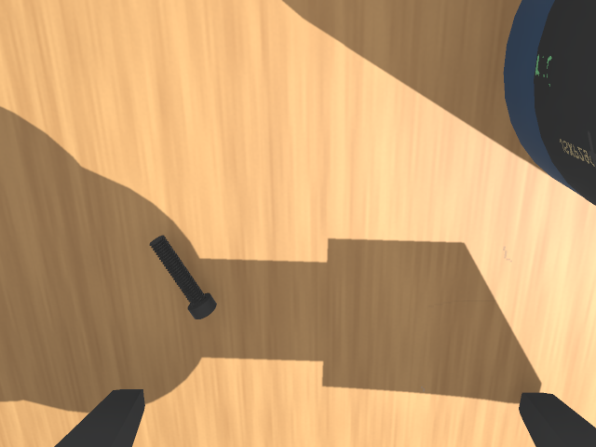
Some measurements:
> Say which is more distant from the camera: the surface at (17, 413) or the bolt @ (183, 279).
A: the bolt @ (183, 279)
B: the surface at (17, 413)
B
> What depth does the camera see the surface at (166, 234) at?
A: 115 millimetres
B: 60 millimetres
A
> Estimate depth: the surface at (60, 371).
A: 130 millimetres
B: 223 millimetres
A
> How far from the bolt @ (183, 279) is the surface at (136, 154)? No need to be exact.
30 millimetres
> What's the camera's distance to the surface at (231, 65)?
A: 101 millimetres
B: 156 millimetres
A
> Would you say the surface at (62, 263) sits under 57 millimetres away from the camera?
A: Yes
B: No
B
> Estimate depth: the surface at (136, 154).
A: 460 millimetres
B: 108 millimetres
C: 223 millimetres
B
